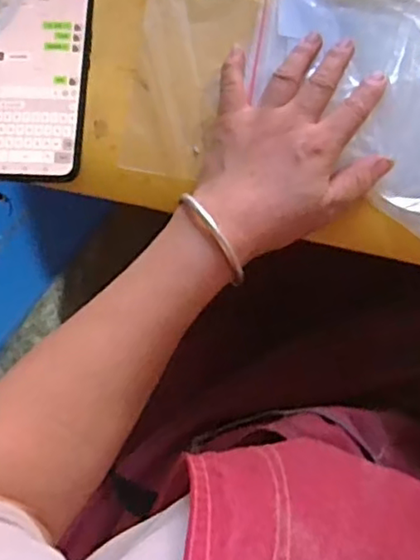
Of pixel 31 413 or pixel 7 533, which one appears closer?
pixel 7 533

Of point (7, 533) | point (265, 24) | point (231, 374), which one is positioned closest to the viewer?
point (7, 533)

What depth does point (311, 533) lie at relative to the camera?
292 millimetres

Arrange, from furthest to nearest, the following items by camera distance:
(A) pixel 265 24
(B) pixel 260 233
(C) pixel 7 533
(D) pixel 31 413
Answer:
1. (A) pixel 265 24
2. (B) pixel 260 233
3. (D) pixel 31 413
4. (C) pixel 7 533

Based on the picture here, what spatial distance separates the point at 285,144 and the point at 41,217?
1.500ft

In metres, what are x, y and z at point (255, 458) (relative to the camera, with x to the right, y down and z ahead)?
(0.022, 0.085, 0.325)

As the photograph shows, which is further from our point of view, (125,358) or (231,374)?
(231,374)

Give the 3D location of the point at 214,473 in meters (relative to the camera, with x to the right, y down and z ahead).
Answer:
(0.002, 0.088, 0.311)

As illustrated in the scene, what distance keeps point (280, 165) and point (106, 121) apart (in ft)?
0.46

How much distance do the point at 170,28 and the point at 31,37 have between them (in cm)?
10.7

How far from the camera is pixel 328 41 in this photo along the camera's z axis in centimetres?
44.8

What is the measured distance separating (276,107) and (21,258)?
467mm

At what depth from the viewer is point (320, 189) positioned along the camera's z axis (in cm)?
40.2

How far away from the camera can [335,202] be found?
0.42 metres

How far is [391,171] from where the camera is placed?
0.44m

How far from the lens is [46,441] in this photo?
0.35 metres

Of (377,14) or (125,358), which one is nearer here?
(125,358)

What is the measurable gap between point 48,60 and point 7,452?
0.881ft

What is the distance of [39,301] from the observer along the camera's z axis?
2.581 feet

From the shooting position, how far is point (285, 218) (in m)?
0.40

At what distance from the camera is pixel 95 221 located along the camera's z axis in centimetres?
79.6

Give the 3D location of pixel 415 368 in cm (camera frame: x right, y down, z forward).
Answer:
(19.4, 7.9, 60.9)

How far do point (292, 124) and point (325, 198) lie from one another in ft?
0.18
